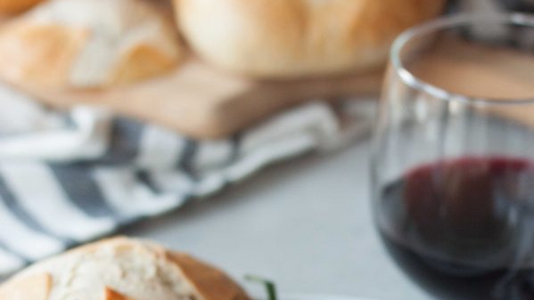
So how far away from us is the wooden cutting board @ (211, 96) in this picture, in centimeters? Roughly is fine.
87
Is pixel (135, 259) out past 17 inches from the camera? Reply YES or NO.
YES
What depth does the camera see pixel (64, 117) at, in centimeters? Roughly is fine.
87
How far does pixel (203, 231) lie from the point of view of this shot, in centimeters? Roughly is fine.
83
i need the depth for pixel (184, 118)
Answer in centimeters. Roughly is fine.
86
